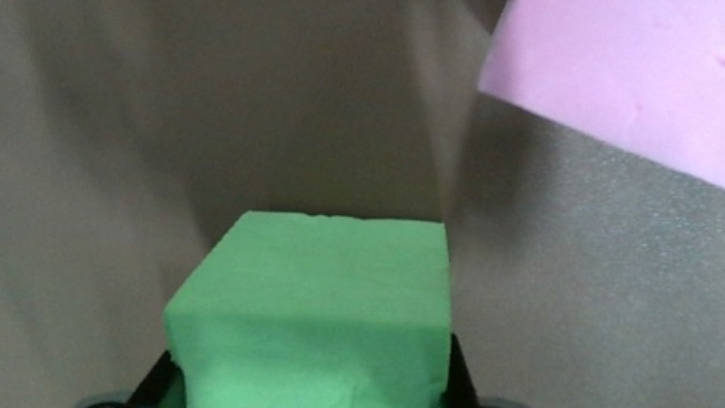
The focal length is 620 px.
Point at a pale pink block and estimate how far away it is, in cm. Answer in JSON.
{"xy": [684, 20], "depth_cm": 9.3}
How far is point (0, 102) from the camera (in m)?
0.197
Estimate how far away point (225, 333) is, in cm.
12.8
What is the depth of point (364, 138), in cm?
17.4
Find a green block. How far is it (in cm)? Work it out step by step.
Position in the image: (310, 325)
Endpoints: (183, 368), (446, 368)
Span in pixels = 446 − 183 = 263 px
True span ≈ 5.5 cm
Depth = focal length × true span ÷ span in pixels = 620 × 5.5 ÷ 263 = 13.0 cm
